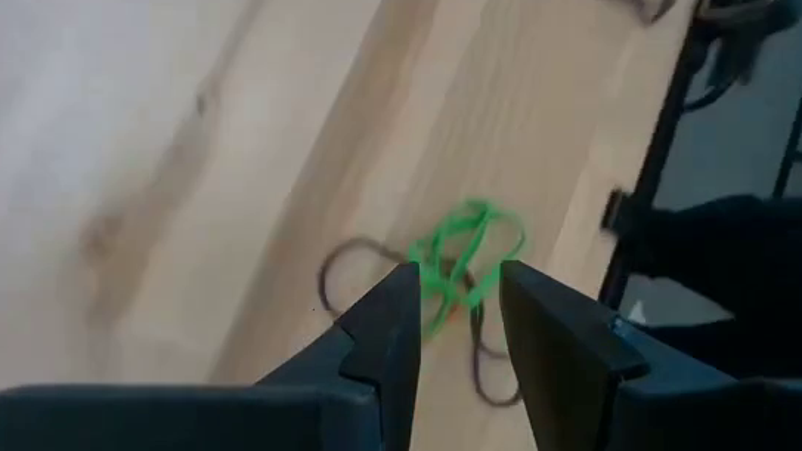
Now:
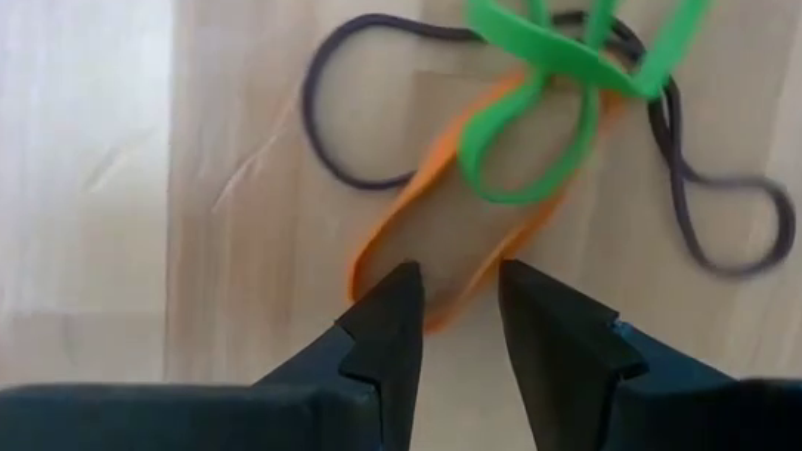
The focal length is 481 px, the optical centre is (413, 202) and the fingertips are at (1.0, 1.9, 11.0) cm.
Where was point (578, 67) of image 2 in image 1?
[443, 288]
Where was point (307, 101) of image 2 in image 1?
[323, 276]
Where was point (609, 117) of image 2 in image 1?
[453, 311]
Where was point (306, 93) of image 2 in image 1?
[322, 272]
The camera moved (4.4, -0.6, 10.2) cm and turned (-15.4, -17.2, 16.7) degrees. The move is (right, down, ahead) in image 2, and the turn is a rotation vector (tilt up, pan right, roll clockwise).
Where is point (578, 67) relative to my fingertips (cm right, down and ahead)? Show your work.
In image 1: (443, 288)
Lens distortion: small
Corrected for the turn = (443, 288) rotated by (15.4, 17.2, -16.7) degrees = (599, 125)
Shift in y = 125 - 67 = 58 px
Pixels from centre = 125 - 202 = -77 px
Depth = (focal length * move down - pixels from centre * move ahead) / shift = (481 * (-0.6) - (-77) * 10.2) / 58 = (-288.6 - (-785.4)) / 58 = 496.8 / 58 = 8.6 cm
Right of the camera = (x - centre x) * depth / focal length = (578 - 413) * 8.6 / 481 = 3.0 cm
Down from the camera = (y - centre y) * depth / focal length = (67 - 202) * 8.6 / 481 = -2.4 cm
From the fingertips = (right, down, depth) - fingertips = (3.0, -2.4, 8.6) - (1.0, 1.9, 11.0) = (2.0, -4.3, -2.4) cm
Between the fingers? no
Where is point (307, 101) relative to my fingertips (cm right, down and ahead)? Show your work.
In image 1: (323, 276)
Lens distortion: small
Corrected for the turn = (323, 276) rotated by (15.4, 17.2, -16.7) degrees = (474, 148)
Shift in x = 474 - 307 = 167 px
Pixels from centre = 474 - 413 = 61 px
Depth = (focal length * move right - pixels from centre * move ahead) / shift = (481 * 4.4 - 61 * 10.2) / 167 = (2116.4 - 622.2) / 167 = 1494.2 / 167 = 8.9 cm
Right of the camera = (x - centre x) * depth / focal length = (307 - 413) * 8.9 / 481 = -2.0 cm
Down from the camera = (y - centre y) * depth / focal length = (101 - 202) * 8.9 / 481 = -1.9 cm
From the fingertips = (right, down, depth) - fingertips = (-2.0, -1.9, 8.9) - (1.0, 1.9, 11.0) = (-3.0, -3.8, -2.1) cm
Between the fingers? no
